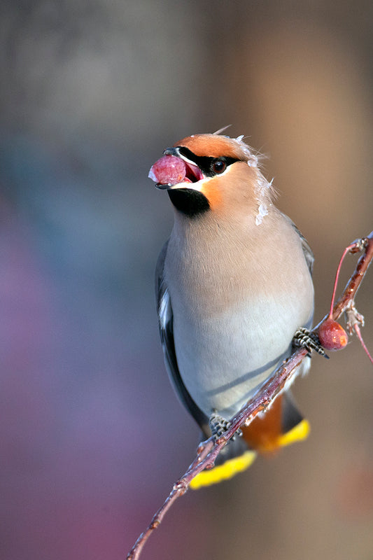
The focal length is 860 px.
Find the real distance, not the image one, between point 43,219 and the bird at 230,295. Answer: It's about 183 millimeters.
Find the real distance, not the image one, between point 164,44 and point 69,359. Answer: It's about 207 millimeters.
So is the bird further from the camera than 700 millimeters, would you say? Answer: no
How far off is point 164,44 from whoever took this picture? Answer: Somewhere near 538 millimeters.
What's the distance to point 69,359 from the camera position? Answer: It's 545 millimeters away.
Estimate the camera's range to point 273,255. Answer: Approximately 400 millimeters.
